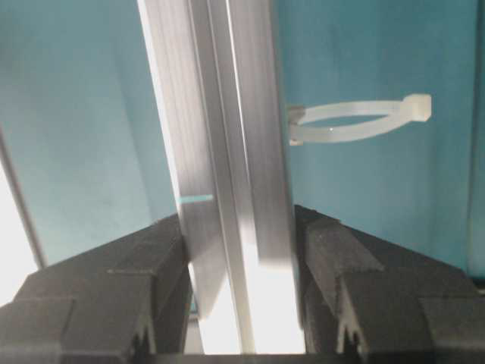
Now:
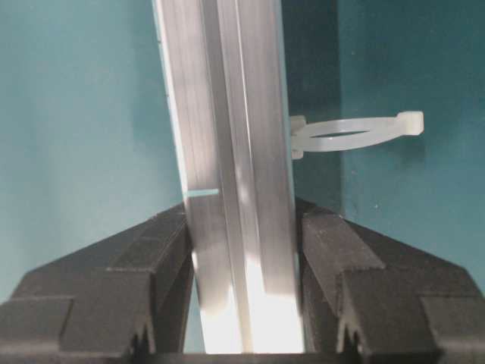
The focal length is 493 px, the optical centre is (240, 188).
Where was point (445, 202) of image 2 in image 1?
[376, 64]
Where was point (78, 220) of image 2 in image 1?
hidden
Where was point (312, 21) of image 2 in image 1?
out of view
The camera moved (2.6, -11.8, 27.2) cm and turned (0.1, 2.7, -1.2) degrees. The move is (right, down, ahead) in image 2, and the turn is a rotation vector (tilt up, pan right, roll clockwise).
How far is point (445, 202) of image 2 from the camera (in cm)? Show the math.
Match in image 1: (376, 64)
Lens distortion: small
Without the rotation = (376, 64) rotated by (-0.1, -2.7, 1.2) degrees = (354, 69)
Disparity in y = 69 - 202 = -133 px
Pixels from centre = 69 - 188 = -119 px
Depth = (focal length × move down - pixels from centre × move ahead) / disparity = (493 × (-11.8) - (-119) × 27.2) / (-133) = (-5817.4 - (-3236.8)) / (-133) = -2580.6 / (-133) = 19.4 cm
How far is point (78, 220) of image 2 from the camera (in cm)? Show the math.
Match in image 1: hidden, so can't triangulate
Estimated depth ≈ 19.8 cm
